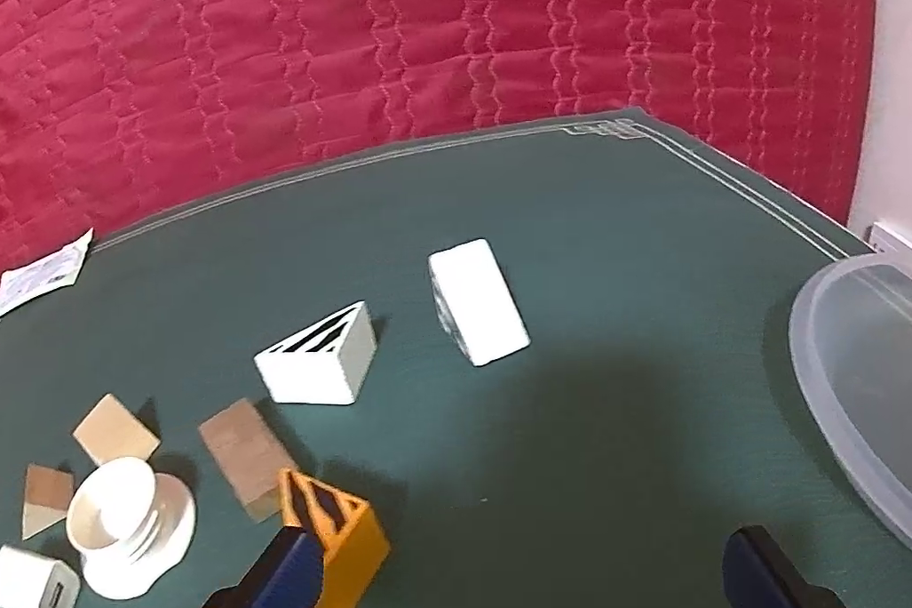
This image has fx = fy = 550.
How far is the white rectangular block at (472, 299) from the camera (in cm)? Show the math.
Real size ~ 5.9 cm
Edges: (451, 248), (498, 359)
Size in the image = sqrt((498 - 451)**2 + (359 - 248)**2) = 121 px
Distance = focal length * real size / size in the image = 550 * 5.9 / 121 = 26.8 cm
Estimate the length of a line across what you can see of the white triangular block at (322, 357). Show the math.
Real size ~ 4.0 cm
Edges: (306, 327), (347, 404)
Size in the image = sqrt((347 - 306)**2 + (404 - 327)**2) = 87 px
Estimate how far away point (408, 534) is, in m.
0.194
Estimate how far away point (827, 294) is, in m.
0.243
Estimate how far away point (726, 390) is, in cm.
24.2
